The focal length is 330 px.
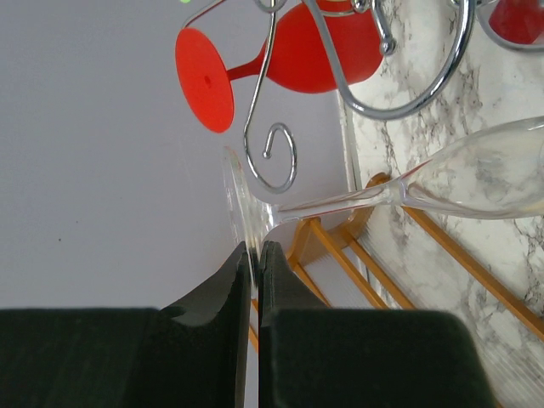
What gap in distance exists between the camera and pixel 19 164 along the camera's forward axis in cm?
41.2

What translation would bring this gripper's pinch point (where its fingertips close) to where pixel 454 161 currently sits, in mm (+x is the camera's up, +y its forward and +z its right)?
(41, 11, 94)

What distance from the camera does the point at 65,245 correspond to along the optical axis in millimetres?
449

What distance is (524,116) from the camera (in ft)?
1.21

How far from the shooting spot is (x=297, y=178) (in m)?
0.61

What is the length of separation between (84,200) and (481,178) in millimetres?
466

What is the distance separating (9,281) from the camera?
1.388ft

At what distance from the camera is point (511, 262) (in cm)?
43.0

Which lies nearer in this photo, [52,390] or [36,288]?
[52,390]

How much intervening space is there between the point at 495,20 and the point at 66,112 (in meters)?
0.52

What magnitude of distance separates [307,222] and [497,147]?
0.37 meters

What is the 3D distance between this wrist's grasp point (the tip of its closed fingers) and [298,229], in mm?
386

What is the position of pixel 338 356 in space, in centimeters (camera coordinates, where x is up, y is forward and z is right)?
(-1.4, 3.0, 0.6)

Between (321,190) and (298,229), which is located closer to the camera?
(298,229)

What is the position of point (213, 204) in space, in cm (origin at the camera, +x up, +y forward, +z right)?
(0.7, 54.4, -10.0)

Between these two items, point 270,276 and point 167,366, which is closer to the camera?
point 167,366

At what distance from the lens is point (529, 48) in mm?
335

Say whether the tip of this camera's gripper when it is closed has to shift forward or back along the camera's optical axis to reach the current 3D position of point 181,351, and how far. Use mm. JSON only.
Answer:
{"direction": "back", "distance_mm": 108}

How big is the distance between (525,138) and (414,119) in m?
0.36

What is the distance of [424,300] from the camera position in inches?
22.79

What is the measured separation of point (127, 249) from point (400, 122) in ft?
1.50

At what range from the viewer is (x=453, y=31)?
0.41 meters

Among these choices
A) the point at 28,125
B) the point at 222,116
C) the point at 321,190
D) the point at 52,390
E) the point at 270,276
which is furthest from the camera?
the point at 321,190

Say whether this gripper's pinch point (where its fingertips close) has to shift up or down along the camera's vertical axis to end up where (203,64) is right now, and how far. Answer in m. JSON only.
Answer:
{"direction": "up", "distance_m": 0.122}

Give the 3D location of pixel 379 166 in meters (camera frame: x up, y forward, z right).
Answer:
(0.074, 0.579, 0.181)

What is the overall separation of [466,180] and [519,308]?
1.206 ft

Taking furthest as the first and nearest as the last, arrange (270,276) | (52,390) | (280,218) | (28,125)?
1. (28,125)
2. (280,218)
3. (270,276)
4. (52,390)
